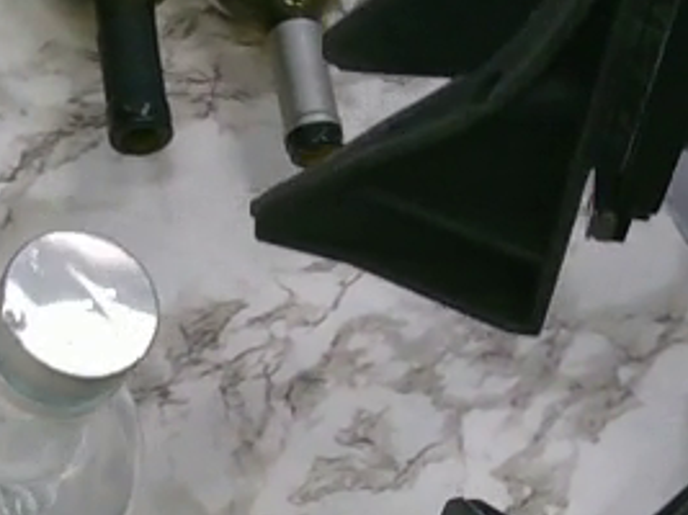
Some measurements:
the depth at the point at <617, 73> (mm)? Format: JSON
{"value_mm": 217}

Depth estimate for the point at <184, 153>, please. Measure in mm. Format: JSON
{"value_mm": 521}

depth of the point at <640, 426>
Measure in mm. Format: JSON
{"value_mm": 586}

So how far away from us is the point at <246, 312> in this picture (mm)? Format: JSON
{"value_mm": 497}

what depth is the point at <367, 343> at
Measure in mm. Format: JSON
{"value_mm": 523}

Estimate the camera's range to the point at <295, 364>. Measure in mm. Format: JSON
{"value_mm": 497}

Give me the depth of the point at <39, 1>. Measure in mm. Format: JSON
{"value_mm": 521}

